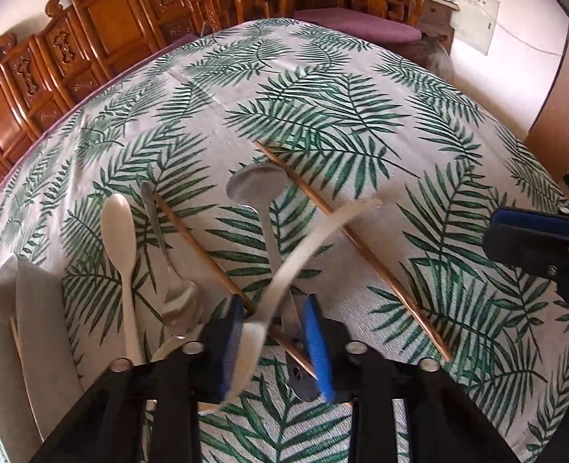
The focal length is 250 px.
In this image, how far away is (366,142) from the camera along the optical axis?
0.616ft

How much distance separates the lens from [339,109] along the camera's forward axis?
8.40 inches

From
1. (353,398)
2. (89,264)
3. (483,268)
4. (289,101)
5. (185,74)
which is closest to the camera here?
(353,398)

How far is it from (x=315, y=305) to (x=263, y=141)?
0.475 ft

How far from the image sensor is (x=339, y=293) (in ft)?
0.435

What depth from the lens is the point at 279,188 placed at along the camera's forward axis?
0.554ft

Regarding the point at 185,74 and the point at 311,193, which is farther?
the point at 185,74

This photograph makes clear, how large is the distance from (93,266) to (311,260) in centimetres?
17.2

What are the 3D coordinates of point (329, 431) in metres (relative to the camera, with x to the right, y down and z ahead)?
(0.025, 0.104, 0.096)

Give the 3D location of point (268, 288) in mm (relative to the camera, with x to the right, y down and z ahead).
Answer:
(-9, 33, 138)

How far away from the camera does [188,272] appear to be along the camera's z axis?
146 millimetres

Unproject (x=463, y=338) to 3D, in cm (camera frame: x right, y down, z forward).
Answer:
(10.9, 6.3, 11.0)

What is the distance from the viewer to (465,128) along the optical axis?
0.645 feet

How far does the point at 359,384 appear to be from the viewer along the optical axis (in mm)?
62

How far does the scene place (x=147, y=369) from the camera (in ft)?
0.205

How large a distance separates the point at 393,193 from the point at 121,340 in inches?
8.44

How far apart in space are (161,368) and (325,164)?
0.165 metres

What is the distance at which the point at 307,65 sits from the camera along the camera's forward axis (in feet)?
0.881

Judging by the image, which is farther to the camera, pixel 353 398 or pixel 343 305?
pixel 343 305

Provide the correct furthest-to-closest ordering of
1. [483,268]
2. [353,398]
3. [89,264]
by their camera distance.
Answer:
[89,264], [483,268], [353,398]

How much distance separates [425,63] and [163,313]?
129.8cm

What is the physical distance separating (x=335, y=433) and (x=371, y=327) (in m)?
0.063
